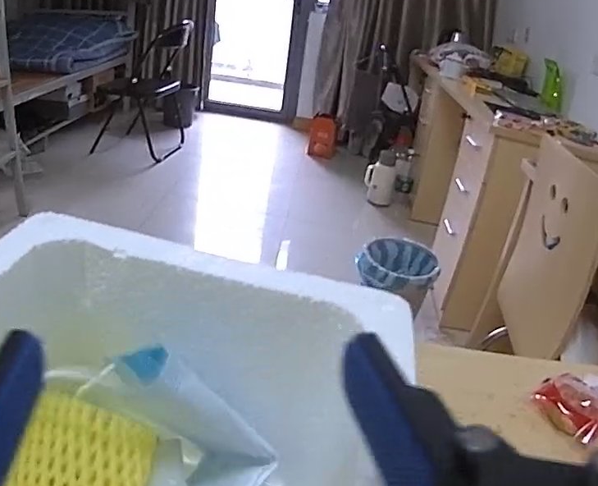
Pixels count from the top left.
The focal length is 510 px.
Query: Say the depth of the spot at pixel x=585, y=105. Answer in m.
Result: 1.802 meters
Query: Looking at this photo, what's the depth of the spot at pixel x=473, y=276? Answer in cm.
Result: 164.7 centimeters
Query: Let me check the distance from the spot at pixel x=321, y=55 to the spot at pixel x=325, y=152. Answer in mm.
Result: 753 millimeters
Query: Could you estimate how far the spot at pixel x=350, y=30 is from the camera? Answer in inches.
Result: 124.8 inches
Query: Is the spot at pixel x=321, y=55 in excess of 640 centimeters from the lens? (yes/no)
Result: no
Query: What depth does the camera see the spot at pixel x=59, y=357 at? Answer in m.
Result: 0.216 meters
